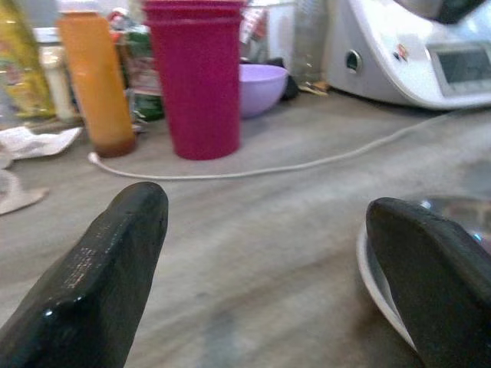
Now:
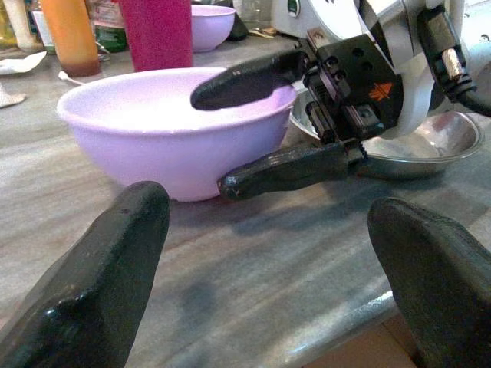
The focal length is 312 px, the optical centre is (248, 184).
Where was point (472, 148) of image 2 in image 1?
out of view
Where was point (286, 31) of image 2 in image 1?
[343, 88]
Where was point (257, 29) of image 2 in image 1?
[307, 84]
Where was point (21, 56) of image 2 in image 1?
[57, 129]
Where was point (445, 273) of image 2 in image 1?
on the gripper
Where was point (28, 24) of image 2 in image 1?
[68, 95]
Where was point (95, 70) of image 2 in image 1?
[130, 149]
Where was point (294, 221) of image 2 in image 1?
out of view
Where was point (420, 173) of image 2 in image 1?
out of view
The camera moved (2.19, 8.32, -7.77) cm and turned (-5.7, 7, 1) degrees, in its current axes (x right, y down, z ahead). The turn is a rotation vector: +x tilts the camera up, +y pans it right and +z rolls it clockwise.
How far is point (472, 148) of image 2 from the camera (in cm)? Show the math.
In image 1: out of view, so can't triangulate
Depth: about 21.2 cm
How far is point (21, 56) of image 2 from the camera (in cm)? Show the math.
In image 1: (57, 129)
Lens distortion: small
With the camera's turn undone = (57, 129) rotated by (5.7, -7, -1) degrees = (-7, 94)
Shift in y = 94 - 56 = 38 px
Pixels from centre = 94 - 184 = -90 px
Depth = (focal length * move down - pixels from centre * move ahead) / shift = (312 * 8.32 - (-90) * (-7.77)) / 38 = (2595.84 - 699.3) / 38 = 1896.54 / 38 = 49.9 cm
